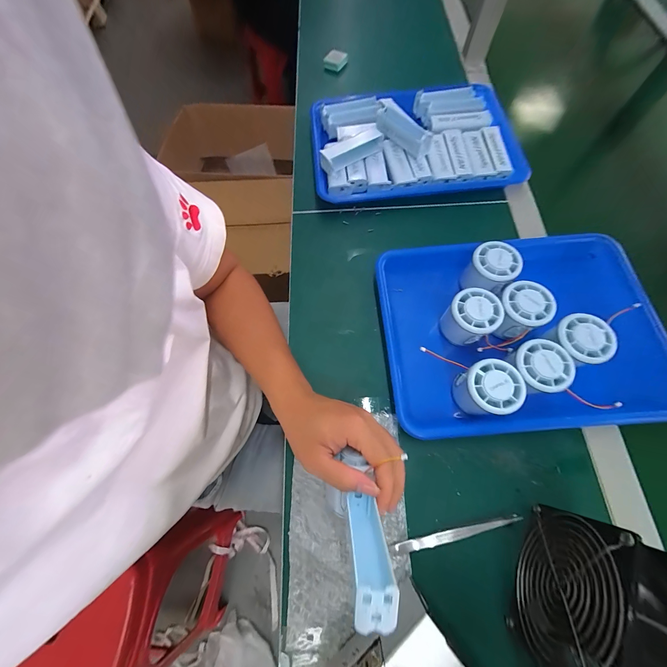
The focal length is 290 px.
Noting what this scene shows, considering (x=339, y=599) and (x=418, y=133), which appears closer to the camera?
(x=339, y=599)

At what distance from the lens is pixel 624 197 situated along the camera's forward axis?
0.734 meters

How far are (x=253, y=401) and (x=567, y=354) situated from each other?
0.402 meters

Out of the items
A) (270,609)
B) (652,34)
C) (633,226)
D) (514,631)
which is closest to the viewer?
(514,631)

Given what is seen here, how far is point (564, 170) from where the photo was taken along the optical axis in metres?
0.828

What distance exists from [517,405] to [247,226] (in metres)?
0.856

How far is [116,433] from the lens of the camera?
0.229 meters

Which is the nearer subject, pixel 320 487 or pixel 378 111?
pixel 320 487

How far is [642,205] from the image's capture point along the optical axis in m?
0.720

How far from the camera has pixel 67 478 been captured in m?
0.199

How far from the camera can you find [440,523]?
0.306 m

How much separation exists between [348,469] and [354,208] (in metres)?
0.392

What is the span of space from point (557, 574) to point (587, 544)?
4.1cm

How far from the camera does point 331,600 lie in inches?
11.16

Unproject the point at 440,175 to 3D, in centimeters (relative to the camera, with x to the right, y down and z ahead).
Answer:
(17.2, -25.3, 46.0)

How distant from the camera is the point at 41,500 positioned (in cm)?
18.5

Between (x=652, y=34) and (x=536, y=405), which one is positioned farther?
(x=652, y=34)

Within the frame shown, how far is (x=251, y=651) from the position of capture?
32.26 inches

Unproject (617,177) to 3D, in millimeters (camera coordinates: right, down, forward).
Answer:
(722, -398, 732)

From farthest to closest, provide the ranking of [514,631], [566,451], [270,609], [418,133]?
[270,609]
[418,133]
[566,451]
[514,631]

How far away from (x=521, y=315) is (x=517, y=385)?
8.5 cm

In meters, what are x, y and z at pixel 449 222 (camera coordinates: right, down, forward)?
(0.195, -0.186, 0.483)

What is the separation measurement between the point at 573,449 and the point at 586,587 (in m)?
0.150
